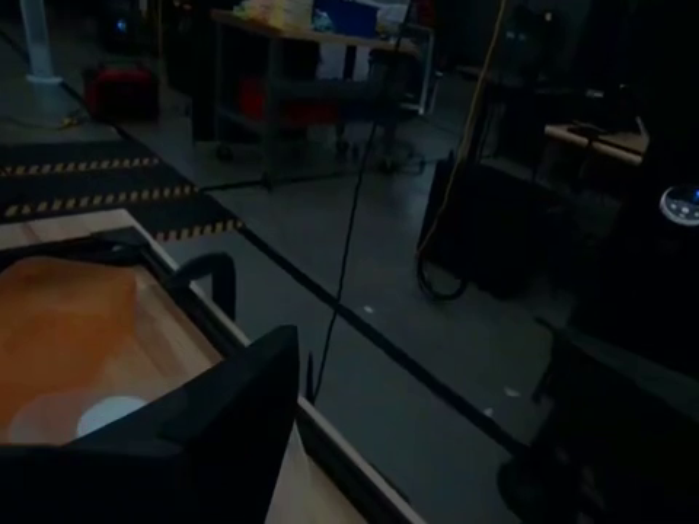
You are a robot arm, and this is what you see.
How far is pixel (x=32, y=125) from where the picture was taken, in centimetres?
346.6 centimetres or so.
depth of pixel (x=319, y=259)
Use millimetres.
2461 millimetres or so.
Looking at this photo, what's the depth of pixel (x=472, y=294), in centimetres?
That's 240.4 centimetres.
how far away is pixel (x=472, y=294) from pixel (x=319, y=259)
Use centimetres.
That's roughly 80.7 centimetres.
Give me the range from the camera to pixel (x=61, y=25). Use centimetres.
About 522.9 centimetres.
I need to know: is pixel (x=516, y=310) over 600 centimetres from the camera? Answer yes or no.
no
